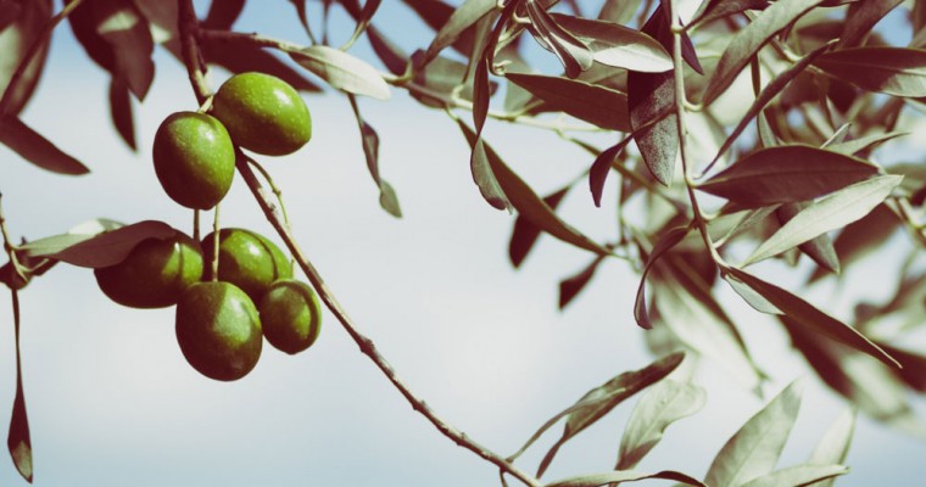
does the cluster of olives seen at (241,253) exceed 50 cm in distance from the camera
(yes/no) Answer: No
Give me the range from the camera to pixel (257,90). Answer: 33.3 cm
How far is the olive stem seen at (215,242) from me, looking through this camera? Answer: 34.6 cm
